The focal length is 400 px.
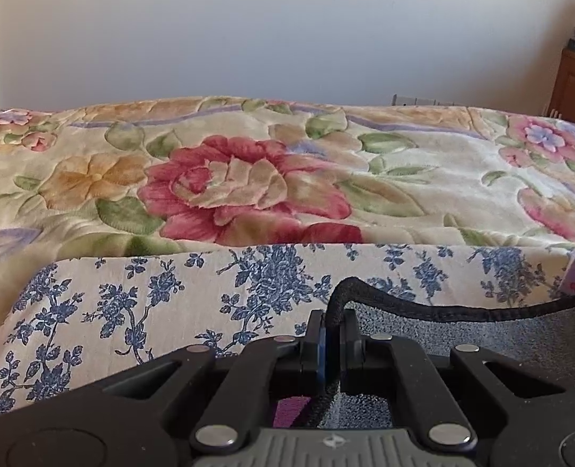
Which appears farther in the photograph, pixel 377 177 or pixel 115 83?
pixel 115 83

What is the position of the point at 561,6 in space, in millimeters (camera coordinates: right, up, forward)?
(1166, 1008, 1202)

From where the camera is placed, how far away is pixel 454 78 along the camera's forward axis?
1427mm

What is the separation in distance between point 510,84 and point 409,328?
170.5 cm

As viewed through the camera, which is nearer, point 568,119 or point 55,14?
point 55,14

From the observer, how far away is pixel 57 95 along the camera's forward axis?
1379 mm

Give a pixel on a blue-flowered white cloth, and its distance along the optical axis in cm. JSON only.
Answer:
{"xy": [162, 301], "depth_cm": 30.4}

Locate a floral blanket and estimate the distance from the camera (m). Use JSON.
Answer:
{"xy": [279, 179], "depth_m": 0.519}

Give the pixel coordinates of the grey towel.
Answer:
(533, 338)

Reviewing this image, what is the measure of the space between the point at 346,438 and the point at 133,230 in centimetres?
39.2

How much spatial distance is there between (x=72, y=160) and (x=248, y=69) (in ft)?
3.325

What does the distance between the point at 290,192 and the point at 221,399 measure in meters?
0.434

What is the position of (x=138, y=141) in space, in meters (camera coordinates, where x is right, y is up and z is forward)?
(-0.244, 0.146, 0.594)

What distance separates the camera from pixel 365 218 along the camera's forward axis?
462 millimetres

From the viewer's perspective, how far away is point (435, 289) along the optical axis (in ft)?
1.075

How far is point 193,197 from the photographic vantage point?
1.562ft

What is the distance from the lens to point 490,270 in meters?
0.347

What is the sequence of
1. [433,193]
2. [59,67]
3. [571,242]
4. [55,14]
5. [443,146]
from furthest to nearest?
[59,67]
[55,14]
[443,146]
[433,193]
[571,242]

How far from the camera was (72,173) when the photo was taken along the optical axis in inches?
19.82

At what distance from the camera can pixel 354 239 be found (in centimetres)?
39.7
